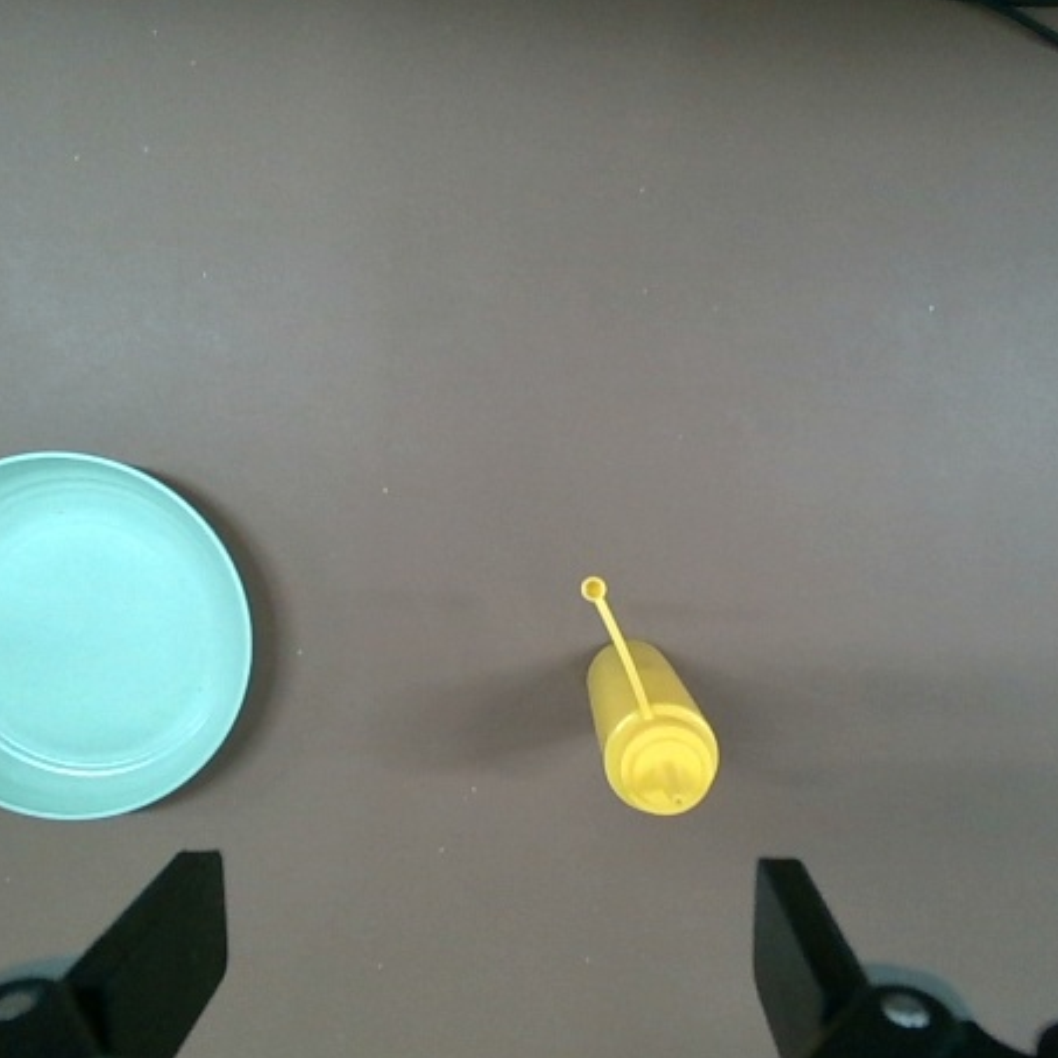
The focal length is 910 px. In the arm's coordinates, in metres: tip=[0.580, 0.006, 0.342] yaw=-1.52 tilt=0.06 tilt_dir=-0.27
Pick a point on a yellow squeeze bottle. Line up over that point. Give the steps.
Yellow squeeze bottle: pixel (657, 741)
Going straight down, the gripper lands at: (521, 617)
Gap right in the picture ≈ 0.056 m
Gap up in the picture ≈ -0.031 m
Picture right, in the arm's axes = (cos(yaw), sin(yaw)) = (cos(-1.52), sin(-1.52)) = (0.051, -0.999)
Picture up, in the arm's axes = (-sin(yaw), cos(yaw)) = (0.999, 0.051)
Move = gap right × picture right + gap up × picture up = 0.056 × (0.051, -0.999) + (-0.031) × (0.999, 0.051) = (-0.028, -0.058) m
Target = tip + move = (0.580, 0.006) + (-0.028, -0.058) = (0.552, -0.052) m
Length of the move = √((-0.028)² + (-0.058)²) = 0.064 m
Already lined up (within 0.02 m)? 0.064 ≥ 0.02, so no
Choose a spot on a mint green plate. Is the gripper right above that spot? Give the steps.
Mint green plate: pixel (66, 615)
Going straight down, the gripper lands at: (521, 617)
Gap right in the picture ≈ -0.251 m
Gap up in the picture ≈ 0.006 m
Picture right, in the arm's axes = (cos(yaw), sin(yaw)) = (cos(-1.52), sin(-1.52)) = (0.051, -0.999)
Picture up, in the arm's axes = (-sin(yaw), cos(yaw)) = (0.999, 0.051)
Move = gap right × picture right + gap up × picture up = -0.251 × (0.051, -0.999) + 0.006 × (0.999, 0.051) = (-0.007, 0.251) m
Target = tip + move = (0.580, 0.006) + (-0.007, 0.251) = (0.573, 0.257) m
Length of the move = √((-0.007)² + 0.251²) = 0.251 m
Lined up (within 0.02 m)? 0.251 ≥ 0.02, so no
